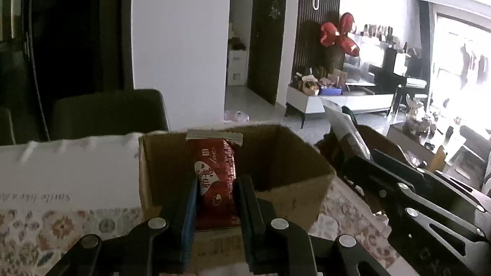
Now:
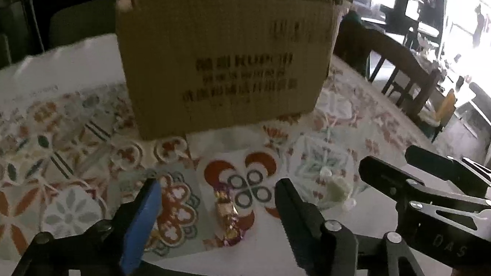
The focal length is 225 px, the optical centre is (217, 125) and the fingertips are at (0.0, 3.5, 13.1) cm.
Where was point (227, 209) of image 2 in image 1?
out of view
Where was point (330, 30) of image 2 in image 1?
[323, 192]
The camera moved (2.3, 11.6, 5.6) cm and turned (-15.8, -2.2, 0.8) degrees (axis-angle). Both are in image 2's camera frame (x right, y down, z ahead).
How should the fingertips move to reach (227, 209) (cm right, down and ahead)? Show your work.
Match in image 1: out of view, so can't triangulate
Depth by eye ≈ 17.8 cm
Right of the camera ≈ 0.8 cm
Down from the camera ≈ 7.0 cm
From the fingertips = (right, down, depth) - fingertips = (0.8, 7.0, 17.8) - (0.0, 3.5, 13.1) = (0.8, 3.5, 4.7) cm
Between the fingers? no
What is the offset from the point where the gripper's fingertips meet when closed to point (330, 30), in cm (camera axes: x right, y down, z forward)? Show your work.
Match in image 1: (323, 192)
Lens distortion: too large to triangulate
Depth by eye ≈ 20.5 cm
Right of the camera ≈ 12.1 cm
Down from the camera ≈ -10.2 cm
From the fingertips = (right, down, depth) - fingertips = (12.1, -10.2, 20.5) - (0.0, 3.5, 13.1) = (12.1, -13.7, 7.4) cm
Between the fingers? no
